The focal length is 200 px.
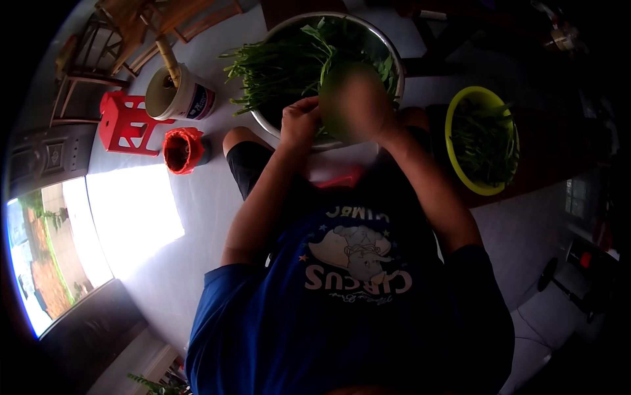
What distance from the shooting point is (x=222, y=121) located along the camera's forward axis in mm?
1090

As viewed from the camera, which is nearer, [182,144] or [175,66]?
[175,66]

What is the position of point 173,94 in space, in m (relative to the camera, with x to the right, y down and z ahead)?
(-0.816, -0.603, 0.803)

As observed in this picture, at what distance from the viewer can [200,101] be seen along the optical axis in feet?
2.809

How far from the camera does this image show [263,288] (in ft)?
0.755

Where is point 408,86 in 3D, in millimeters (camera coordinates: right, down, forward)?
(478, -607, 869)

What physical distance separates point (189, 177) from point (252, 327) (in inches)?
51.38

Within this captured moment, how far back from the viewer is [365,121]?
1.060ft

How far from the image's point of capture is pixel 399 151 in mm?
336

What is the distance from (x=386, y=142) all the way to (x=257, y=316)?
333mm

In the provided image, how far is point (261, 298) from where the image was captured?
213mm

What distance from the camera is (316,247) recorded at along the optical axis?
30.0cm

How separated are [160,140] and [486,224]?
2396 millimetres

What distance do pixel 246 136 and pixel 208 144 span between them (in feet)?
2.227

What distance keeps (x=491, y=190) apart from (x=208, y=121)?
1.432 metres

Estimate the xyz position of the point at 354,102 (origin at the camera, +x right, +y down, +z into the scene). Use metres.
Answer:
(0.064, -0.169, 0.315)

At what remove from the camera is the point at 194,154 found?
88.2 centimetres

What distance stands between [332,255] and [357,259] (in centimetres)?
3.9

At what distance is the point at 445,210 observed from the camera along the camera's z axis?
0.992 ft
